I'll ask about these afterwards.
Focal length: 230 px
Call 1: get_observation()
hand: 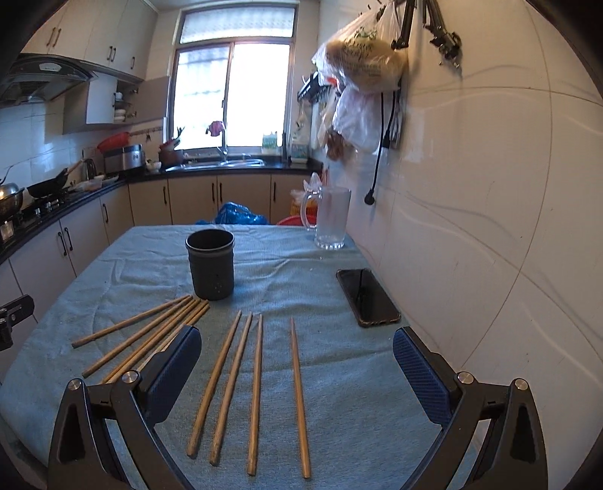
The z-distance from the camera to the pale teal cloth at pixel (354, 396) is 0.236 metres.
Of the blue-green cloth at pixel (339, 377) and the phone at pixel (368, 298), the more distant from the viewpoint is the phone.
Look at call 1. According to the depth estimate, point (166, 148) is 1.513 metres from the camera.
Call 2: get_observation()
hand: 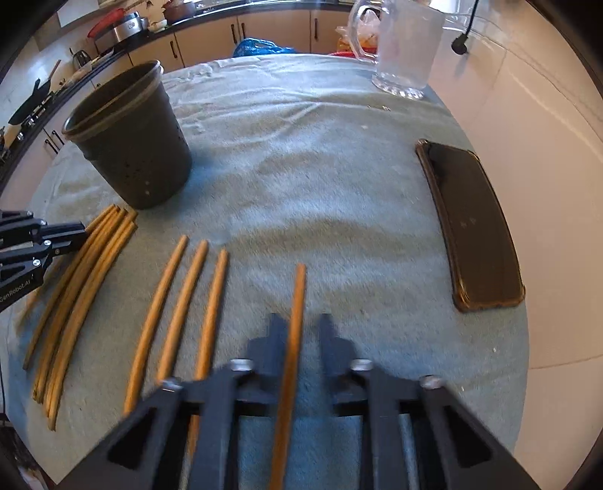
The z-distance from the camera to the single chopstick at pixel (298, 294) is 0.134 metres.
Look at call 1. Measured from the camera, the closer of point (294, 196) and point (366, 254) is point (366, 254).
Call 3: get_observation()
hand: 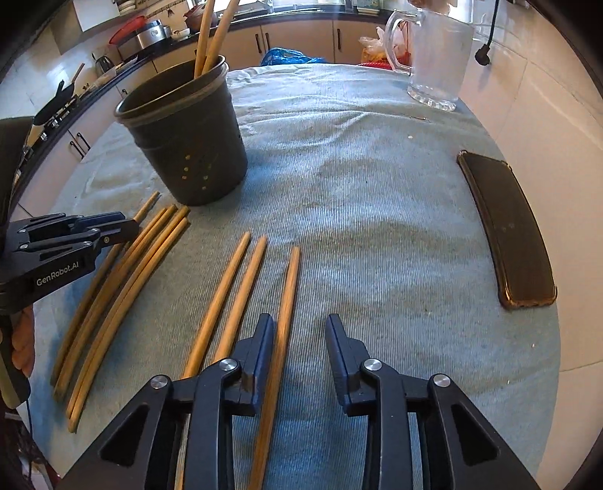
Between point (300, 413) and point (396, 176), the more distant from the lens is point (396, 176).
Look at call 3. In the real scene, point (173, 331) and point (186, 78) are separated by 0.187 metres, point to point.
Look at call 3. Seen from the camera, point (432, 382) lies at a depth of 0.061 metres.
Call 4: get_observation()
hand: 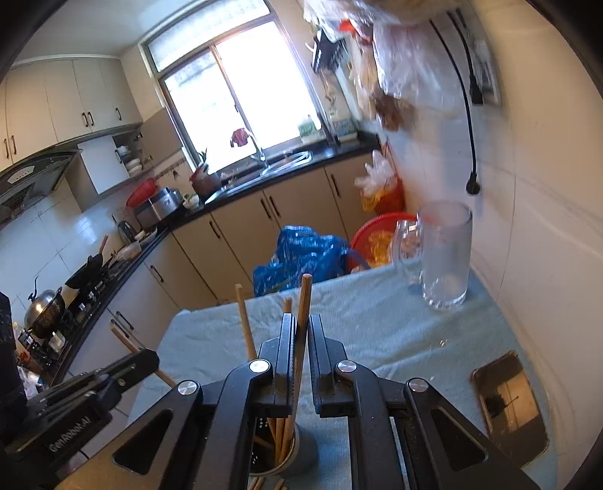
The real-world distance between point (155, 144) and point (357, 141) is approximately 1.643 metres.
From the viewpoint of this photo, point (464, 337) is 0.251 metres away.
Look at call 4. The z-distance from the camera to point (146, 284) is 1.109 metres.
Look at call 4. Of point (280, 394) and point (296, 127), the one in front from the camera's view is point (280, 394).
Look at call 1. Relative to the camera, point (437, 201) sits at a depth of 0.440 metres.
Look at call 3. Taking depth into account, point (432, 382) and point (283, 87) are 0.359 metres apart.
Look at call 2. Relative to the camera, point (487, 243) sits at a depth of 0.137 metres.
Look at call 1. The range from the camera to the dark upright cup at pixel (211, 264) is 0.339 metres.
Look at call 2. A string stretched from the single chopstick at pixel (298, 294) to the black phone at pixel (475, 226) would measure 0.148 metres.
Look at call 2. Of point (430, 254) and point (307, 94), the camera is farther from point (307, 94).
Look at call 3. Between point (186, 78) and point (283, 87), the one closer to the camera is point (186, 78).
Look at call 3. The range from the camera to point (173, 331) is 0.131 metres.
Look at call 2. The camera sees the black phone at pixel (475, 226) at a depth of 0.142 metres.
